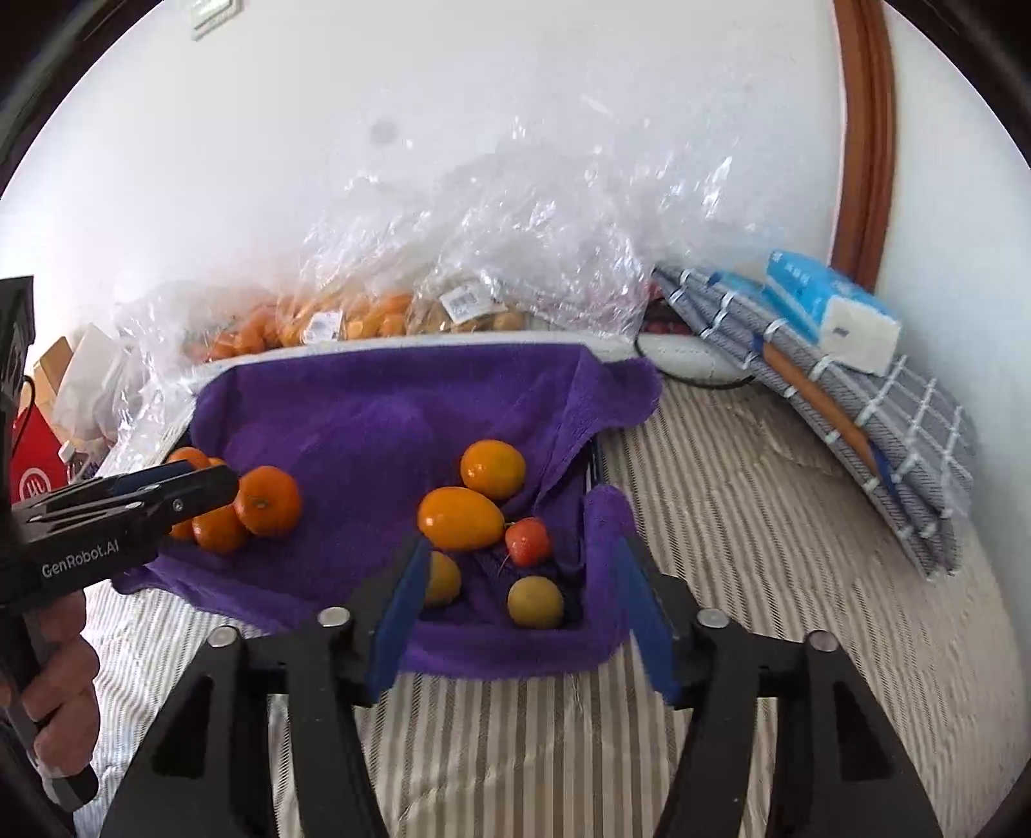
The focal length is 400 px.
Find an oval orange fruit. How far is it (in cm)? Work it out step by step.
Pixel: (461, 517)
Edges: (417, 525), (501, 512)
Span in pixels = sqrt((501 - 417)^2 + (525 - 512)^2) = 85 px
True span: about 4.2 cm
Depth = focal length * true span / span in pixels = 400 * 4.2 / 85 = 19.8 cm
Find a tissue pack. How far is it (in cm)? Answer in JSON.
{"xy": [832, 313], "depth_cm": 23.1}
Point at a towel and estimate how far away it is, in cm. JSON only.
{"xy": [387, 419], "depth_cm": 27.4}
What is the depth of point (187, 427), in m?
0.250
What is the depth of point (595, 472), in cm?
20.3
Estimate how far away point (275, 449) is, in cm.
26.3
